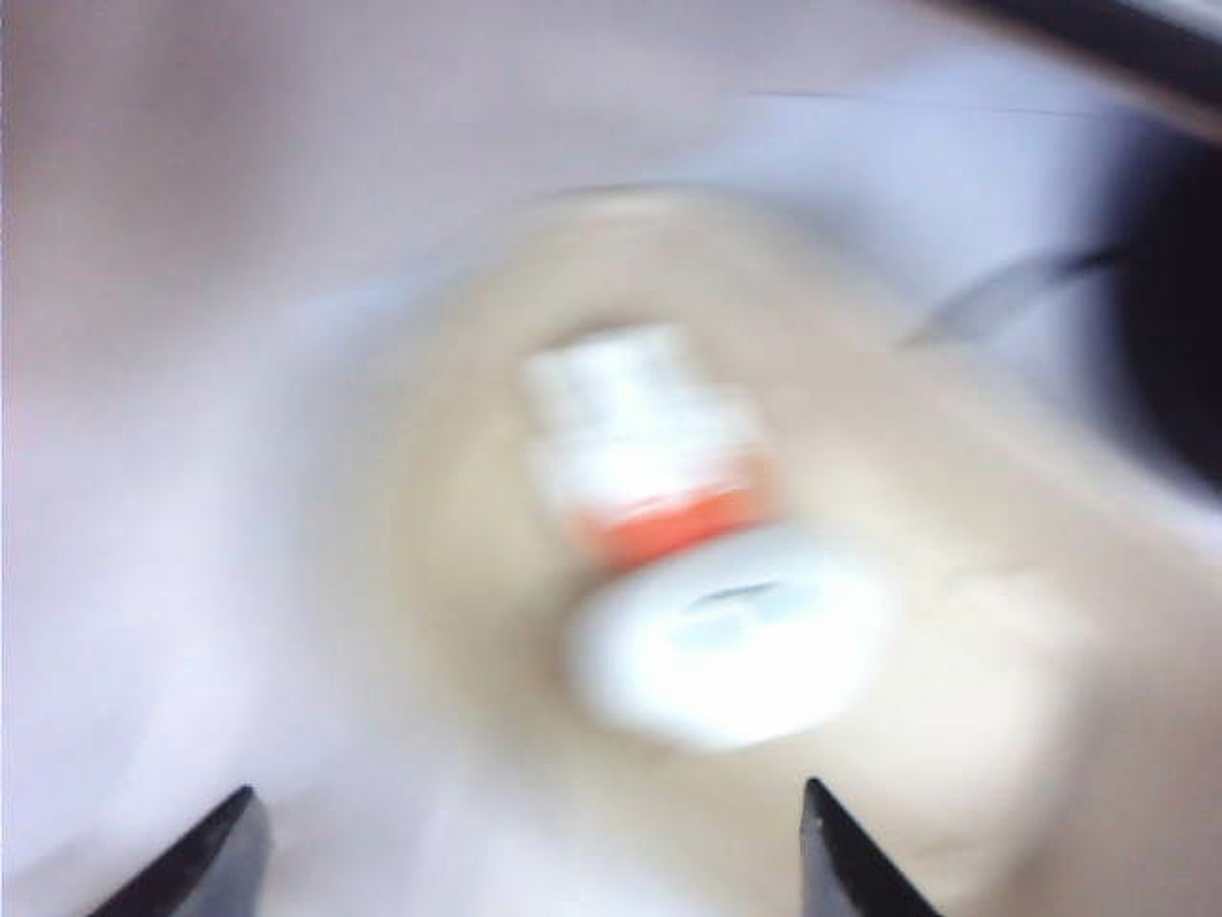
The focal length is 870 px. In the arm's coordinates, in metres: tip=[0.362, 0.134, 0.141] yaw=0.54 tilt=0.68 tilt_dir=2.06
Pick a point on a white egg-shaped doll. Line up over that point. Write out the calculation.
White egg-shaped doll: pixel (726, 652)
Where the gripper would land: (568, 672)
Error right in the image ≈ 0.032 m
Error up in the image ≈ 0.009 m
Image right, in the arm's axes = (cos(yaw), sin(yaw)) = (cos(0.54), sin(0.54)) = (0.858, 0.514)
Image up, in the arm's axes = (-sin(yaw), cos(yaw)) = (-0.514, 0.858)
Move = error right × image right + error up × image up = 0.032 × (0.858, 0.514) + 0.009 × (-0.514, 0.858) = (0.023, 0.024) m
Goal = tip + move = (0.362, 0.134) + (0.023, 0.024) = (0.385, 0.158) m
Length of the move = √(0.023² + 0.024²) = 0.033 m
Lined up already (within 0.02 m)? 0.033 ≥ 0.02, so no
